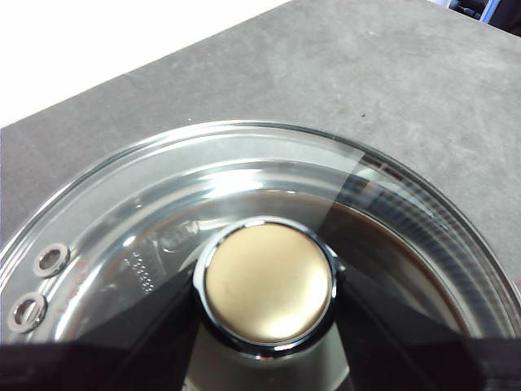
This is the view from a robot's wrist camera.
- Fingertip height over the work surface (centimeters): 19
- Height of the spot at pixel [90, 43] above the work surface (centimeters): 6
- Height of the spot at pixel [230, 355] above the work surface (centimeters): 19
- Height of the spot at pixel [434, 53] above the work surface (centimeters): 0
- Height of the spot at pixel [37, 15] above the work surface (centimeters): 11
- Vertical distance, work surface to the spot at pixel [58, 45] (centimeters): 7
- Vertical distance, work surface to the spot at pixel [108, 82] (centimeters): 0
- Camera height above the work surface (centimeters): 31
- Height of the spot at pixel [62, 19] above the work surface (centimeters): 10
